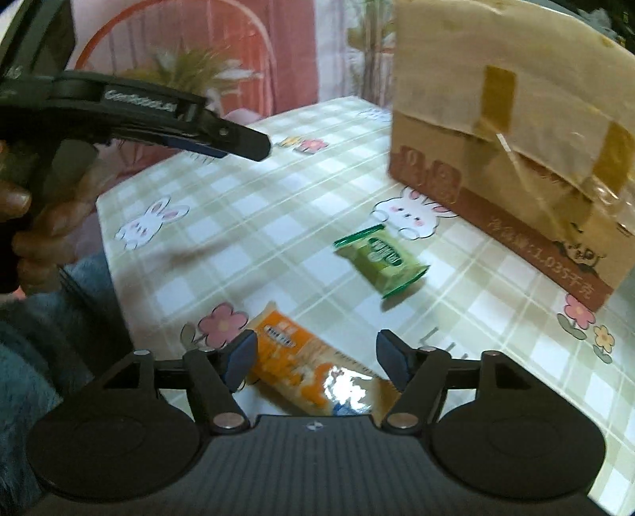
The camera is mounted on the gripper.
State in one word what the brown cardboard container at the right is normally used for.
Storage

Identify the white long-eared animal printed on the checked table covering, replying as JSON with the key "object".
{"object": "rabbit"}

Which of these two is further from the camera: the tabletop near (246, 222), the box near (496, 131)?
the tabletop

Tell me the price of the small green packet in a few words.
Can't tell from the photo.

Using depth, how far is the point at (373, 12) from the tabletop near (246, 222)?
64.5 cm

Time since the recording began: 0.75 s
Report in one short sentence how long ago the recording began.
The recording began 0.75 s ago.

